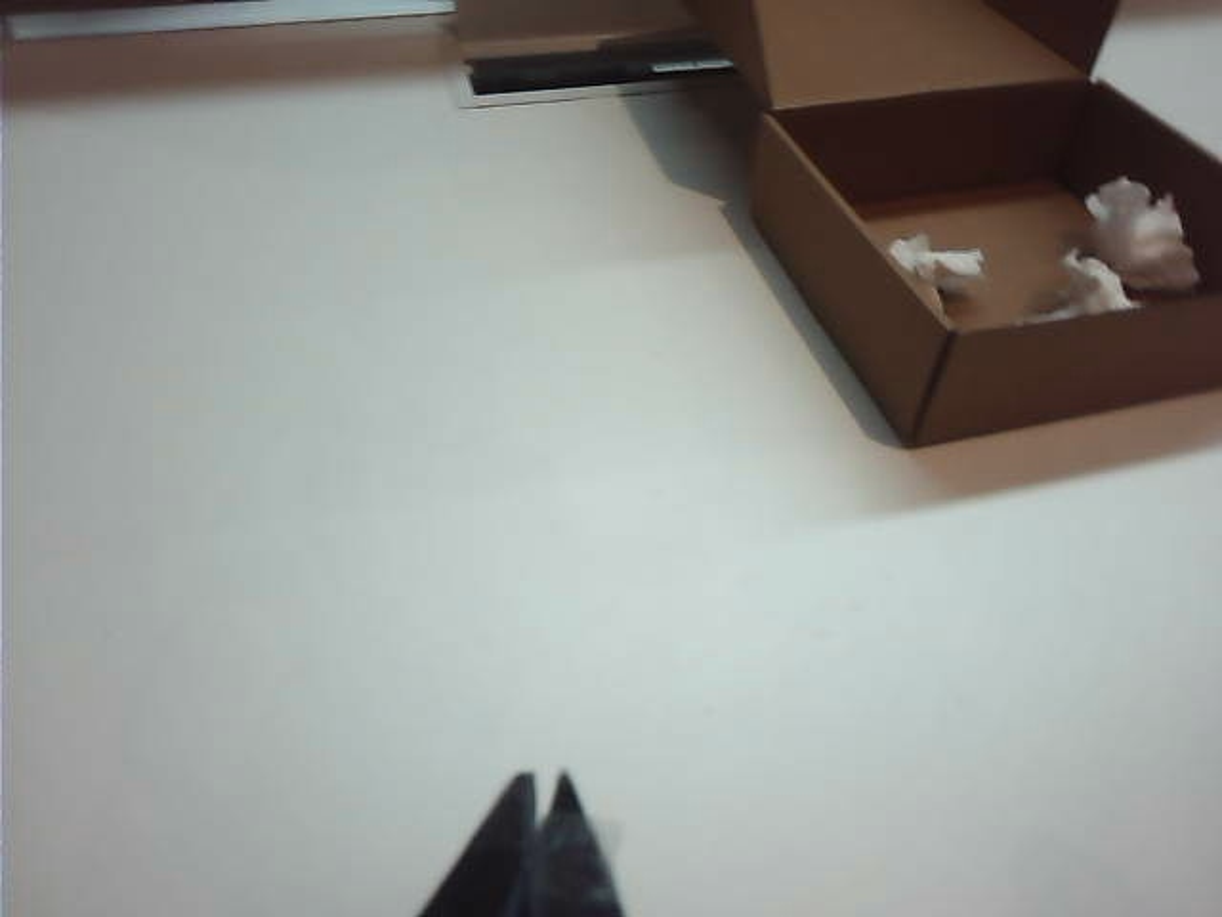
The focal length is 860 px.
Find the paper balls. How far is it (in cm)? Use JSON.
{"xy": [1144, 234], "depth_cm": 43.3}
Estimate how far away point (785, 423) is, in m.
0.379
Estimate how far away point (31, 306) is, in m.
0.414
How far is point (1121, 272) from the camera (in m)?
0.444
